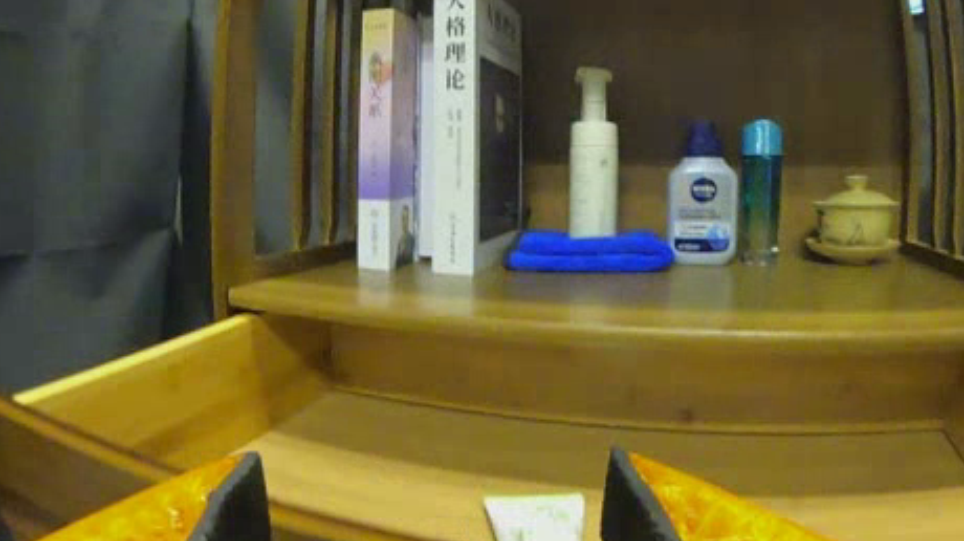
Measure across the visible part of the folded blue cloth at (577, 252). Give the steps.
Real size ≈ 12.8 cm
Edge pixels: (510, 252), (673, 252)
Size in pixels = 673 - 510 = 163 px
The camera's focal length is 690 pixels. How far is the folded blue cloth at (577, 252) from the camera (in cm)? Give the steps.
Distance from the camera = focal length · real size / size in pixels = 690 · 12.8 / 163 = 54.2 cm
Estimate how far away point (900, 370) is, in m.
0.364
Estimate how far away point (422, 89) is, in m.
0.542
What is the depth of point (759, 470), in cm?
35.0
